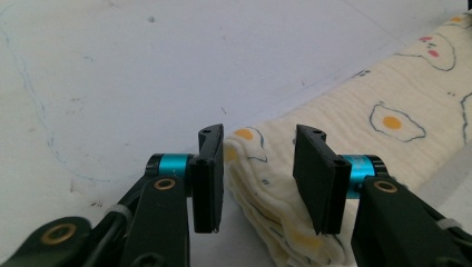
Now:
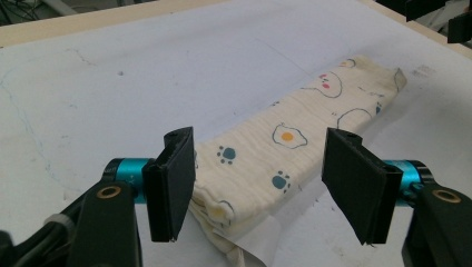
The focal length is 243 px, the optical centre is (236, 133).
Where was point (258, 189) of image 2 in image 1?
hidden
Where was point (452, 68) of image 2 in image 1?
out of view
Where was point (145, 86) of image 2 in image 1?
[183, 38]
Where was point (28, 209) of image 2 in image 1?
[19, 203]
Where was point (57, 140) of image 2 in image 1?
[65, 104]
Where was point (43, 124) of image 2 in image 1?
[48, 80]
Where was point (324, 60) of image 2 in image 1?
[414, 21]
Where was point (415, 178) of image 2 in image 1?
on the gripper
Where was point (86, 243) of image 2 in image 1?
on the gripper
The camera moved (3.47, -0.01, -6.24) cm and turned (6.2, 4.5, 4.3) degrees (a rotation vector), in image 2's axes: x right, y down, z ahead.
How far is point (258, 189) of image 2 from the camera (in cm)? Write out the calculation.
Same point in image 1: hidden, so can't triangulate
Depth by eye ~ 16.6 cm
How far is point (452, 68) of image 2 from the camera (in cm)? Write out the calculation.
Same point in image 1: out of view, so can't triangulate
Depth by eye ~ 39.8 cm
